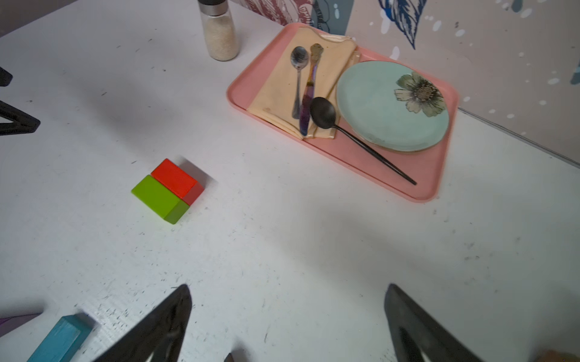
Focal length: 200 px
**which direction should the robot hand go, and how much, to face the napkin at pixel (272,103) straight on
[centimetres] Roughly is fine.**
Left 3 cm; up 4 cm.

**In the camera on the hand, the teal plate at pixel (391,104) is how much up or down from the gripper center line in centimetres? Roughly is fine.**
Up 4 cm.

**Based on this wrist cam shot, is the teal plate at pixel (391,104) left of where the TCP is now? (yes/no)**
No.

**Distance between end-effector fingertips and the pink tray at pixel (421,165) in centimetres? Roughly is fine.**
33 cm.

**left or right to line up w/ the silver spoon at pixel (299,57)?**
Right.

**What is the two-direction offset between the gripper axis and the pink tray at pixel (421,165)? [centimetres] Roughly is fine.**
Right 21 cm; down 4 cm.

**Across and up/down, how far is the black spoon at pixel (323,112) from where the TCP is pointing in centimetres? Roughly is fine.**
Right 6 cm; up 3 cm.

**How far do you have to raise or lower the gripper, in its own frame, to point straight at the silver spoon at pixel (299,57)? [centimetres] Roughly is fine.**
Up 11 cm.

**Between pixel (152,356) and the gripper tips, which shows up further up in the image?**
The gripper tips.

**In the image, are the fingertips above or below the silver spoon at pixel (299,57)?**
Below.

